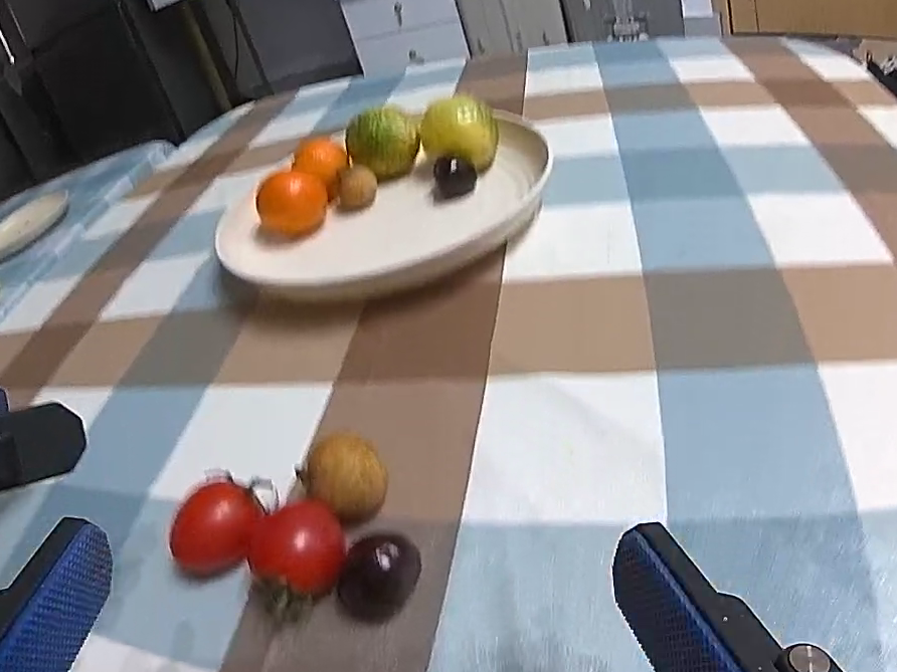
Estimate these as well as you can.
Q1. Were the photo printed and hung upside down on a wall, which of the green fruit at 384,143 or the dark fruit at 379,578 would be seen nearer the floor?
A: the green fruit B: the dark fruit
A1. A

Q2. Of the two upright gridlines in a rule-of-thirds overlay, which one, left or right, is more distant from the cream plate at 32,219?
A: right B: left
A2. A

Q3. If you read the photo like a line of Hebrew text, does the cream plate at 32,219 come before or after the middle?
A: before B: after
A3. B

